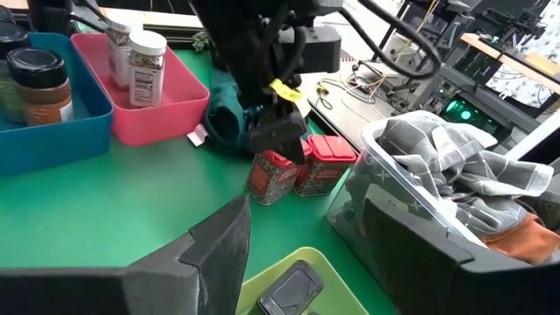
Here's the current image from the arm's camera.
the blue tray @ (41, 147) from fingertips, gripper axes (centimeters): left 26.3, down 3.6, forward 18.2
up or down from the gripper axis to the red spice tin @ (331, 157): down
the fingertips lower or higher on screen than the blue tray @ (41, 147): lower
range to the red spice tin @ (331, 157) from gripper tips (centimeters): 27.2
